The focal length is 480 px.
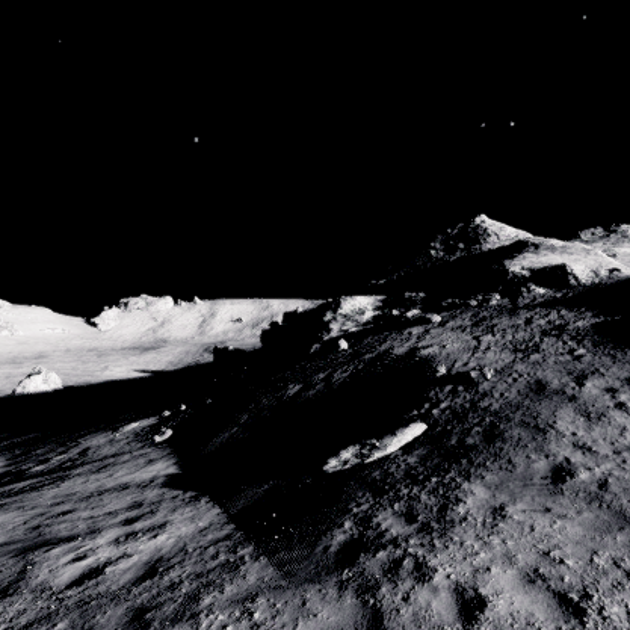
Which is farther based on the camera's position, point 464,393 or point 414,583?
point 464,393

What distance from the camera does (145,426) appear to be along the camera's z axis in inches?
834

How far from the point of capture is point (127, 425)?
21.5 metres

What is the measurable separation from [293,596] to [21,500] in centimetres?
979

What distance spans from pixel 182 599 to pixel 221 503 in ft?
14.7

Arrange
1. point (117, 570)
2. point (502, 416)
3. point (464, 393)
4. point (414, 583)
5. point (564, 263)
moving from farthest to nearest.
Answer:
point (564, 263), point (464, 393), point (502, 416), point (117, 570), point (414, 583)

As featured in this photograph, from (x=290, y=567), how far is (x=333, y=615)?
4.55 feet

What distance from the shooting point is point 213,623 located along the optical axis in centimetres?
561

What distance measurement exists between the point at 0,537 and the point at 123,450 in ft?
29.7

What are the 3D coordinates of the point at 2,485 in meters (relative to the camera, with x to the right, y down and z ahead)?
(-9.63, 5.33, 15.06)

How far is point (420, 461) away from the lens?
10.3 m

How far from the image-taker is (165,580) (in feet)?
23.1

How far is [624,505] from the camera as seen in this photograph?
714 cm

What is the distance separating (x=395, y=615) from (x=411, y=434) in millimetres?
6675

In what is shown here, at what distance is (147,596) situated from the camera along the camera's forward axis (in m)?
6.62

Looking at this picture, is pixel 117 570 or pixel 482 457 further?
pixel 482 457

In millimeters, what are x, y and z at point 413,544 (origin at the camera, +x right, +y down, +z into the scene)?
(1432, 3340, 6839)

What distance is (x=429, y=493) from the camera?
28.1 ft

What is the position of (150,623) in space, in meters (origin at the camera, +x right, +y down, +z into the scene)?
(-1.99, 3.77, 5.82)

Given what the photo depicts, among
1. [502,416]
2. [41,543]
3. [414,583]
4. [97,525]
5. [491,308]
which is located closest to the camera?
[414,583]

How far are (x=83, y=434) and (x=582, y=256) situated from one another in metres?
32.1

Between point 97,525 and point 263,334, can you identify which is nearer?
point 97,525

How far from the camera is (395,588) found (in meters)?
5.86
